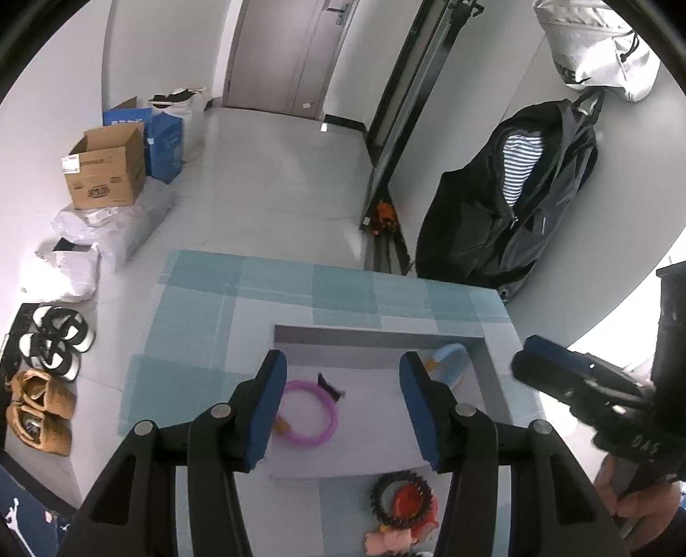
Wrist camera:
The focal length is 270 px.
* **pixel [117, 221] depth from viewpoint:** 61.0 cm
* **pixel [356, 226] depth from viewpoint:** 111.6 cm
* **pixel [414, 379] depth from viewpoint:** 9.5 cm
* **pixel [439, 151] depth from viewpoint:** 84.7 cm
